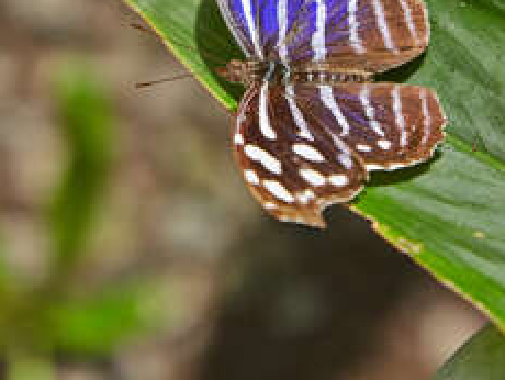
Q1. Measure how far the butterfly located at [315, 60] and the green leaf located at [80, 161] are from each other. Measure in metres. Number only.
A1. 0.139

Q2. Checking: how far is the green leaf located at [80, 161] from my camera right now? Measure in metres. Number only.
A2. 0.417

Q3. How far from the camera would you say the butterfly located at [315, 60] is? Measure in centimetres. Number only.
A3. 28.9

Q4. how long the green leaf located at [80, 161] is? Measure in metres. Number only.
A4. 0.049

